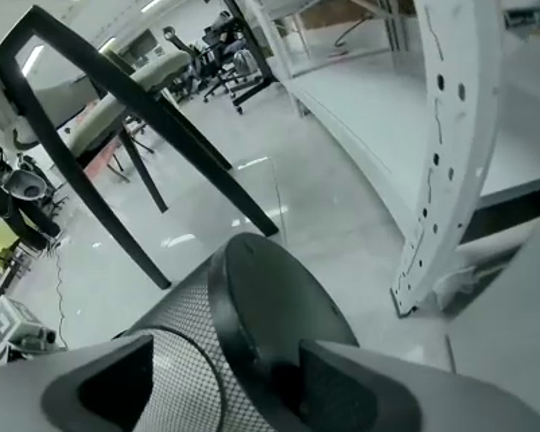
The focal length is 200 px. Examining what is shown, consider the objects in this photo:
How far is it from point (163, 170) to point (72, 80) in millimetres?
869

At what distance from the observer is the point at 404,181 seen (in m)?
0.262

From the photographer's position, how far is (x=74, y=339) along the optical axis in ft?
1.514

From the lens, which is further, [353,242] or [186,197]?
[186,197]

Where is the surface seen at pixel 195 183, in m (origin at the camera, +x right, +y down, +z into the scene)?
(-0.338, -0.156, 0.904)

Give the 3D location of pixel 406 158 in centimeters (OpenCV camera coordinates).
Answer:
(20.7, -9.0, 29.1)

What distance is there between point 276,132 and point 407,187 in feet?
2.663

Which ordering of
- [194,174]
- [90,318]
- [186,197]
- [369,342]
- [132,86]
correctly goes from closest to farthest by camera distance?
[132,86] → [369,342] → [90,318] → [186,197] → [194,174]

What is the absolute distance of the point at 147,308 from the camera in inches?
18.80

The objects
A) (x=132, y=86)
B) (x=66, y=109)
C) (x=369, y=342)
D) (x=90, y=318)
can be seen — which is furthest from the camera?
(x=90, y=318)

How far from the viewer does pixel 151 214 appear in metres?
0.874

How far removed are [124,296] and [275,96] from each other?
157.7cm

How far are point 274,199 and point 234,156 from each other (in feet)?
1.416

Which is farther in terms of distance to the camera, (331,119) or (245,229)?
(245,229)

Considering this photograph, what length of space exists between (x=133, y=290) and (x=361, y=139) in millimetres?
749

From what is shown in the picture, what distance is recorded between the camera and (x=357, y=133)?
386 mm

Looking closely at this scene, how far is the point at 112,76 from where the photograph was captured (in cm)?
21.7

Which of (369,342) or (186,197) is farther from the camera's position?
(186,197)

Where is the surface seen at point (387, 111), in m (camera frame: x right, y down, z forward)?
(0.259, -0.231, 0.413)

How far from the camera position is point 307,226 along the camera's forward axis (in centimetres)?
51.0

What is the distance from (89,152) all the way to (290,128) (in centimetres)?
83.8

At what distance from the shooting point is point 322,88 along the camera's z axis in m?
0.657

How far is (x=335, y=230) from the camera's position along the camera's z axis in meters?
0.474
